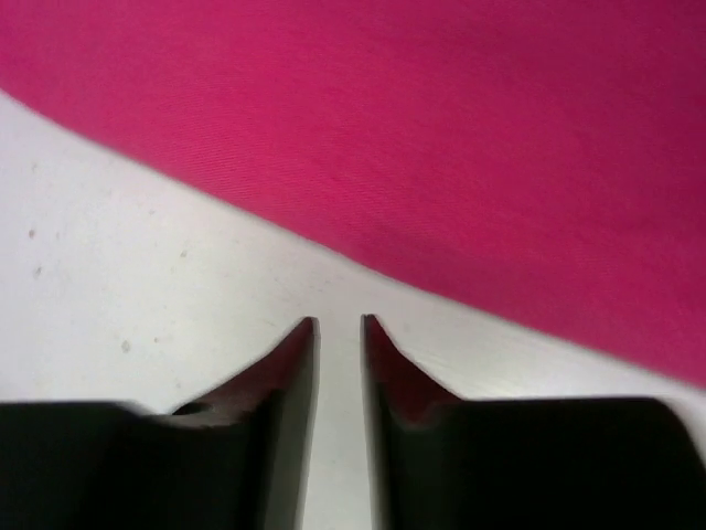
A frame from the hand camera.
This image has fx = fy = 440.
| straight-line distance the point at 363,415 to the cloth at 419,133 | 6.2 inches |
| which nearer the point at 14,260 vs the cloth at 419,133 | the cloth at 419,133 |
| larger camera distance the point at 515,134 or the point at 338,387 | the point at 338,387 |
